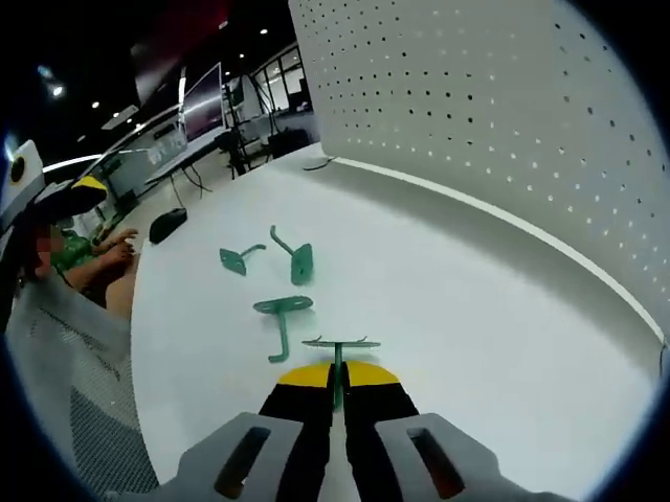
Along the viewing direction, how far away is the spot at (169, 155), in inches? 157.8 in.
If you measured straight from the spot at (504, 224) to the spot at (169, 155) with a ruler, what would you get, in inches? 256.4 in.
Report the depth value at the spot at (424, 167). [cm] 25.6 cm.
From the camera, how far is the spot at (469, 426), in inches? 3.2 in.
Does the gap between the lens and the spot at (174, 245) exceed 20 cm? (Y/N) Y.
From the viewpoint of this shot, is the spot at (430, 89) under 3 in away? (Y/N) N.
